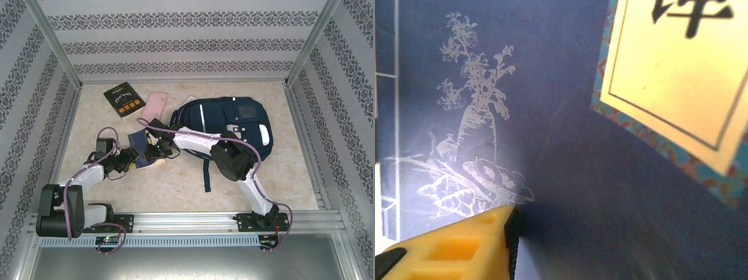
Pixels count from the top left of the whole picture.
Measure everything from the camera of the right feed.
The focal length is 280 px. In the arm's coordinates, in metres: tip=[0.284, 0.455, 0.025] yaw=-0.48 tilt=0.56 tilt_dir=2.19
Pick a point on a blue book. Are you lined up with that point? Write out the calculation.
Blue book: pixel (559, 84)
Spot straight below the gripper: (554, 219)
Offset right in the image ≈ 0.006 m
Offset up in the image ≈ 0.046 m
Image right, in the arm's axes = (cos(yaw), sin(yaw)) = (cos(-0.48), sin(-0.48)) = (0.887, -0.462)
Image up, in the arm's axes = (-sin(yaw), cos(yaw)) = (0.462, 0.887)
Move = offset right · image right + offset up · image up = 0.006 · (0.887, -0.462) + 0.046 · (0.462, 0.887) = (0.027, 0.038) m
Goal = tip + move = (0.284, 0.455) + (0.027, 0.038) = (0.311, 0.493) m
Length of the move = √(0.027² + 0.038²) = 0.047 m
Lined up (within 0.02 m)? 0.047 ≥ 0.02, so no
